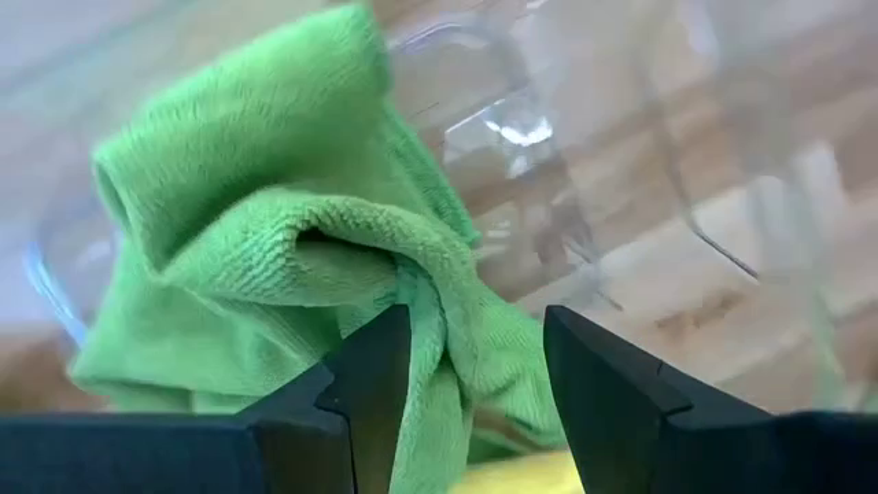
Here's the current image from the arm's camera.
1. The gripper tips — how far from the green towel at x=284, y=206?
5.6 cm
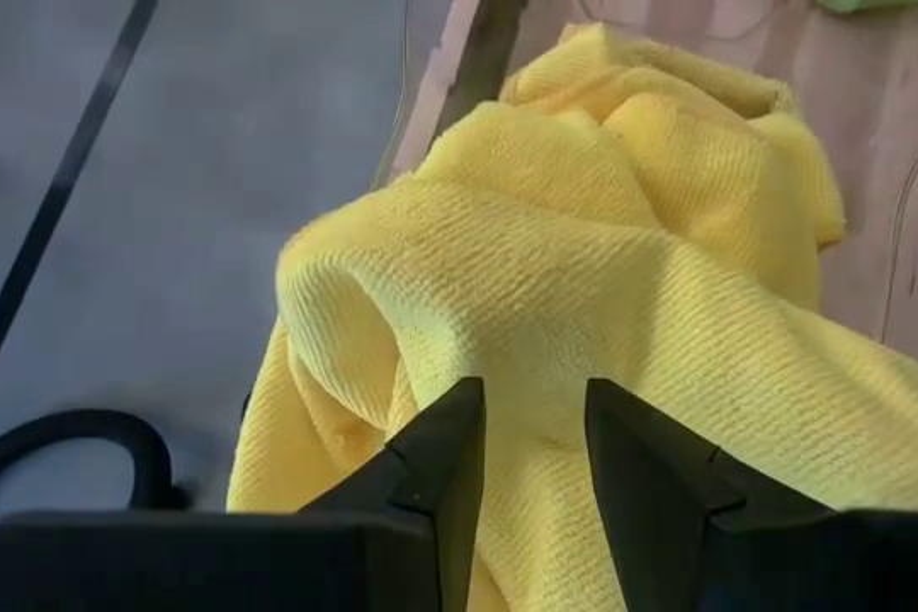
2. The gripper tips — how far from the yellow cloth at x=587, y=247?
4.7 cm
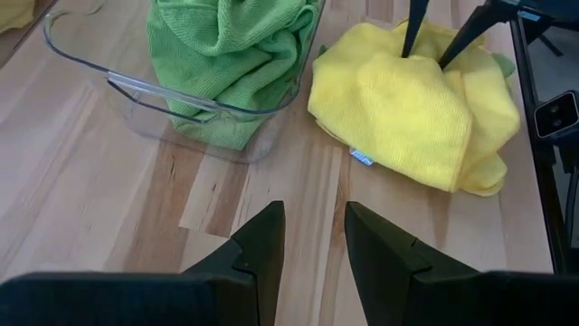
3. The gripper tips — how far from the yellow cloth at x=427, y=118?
18.6 cm
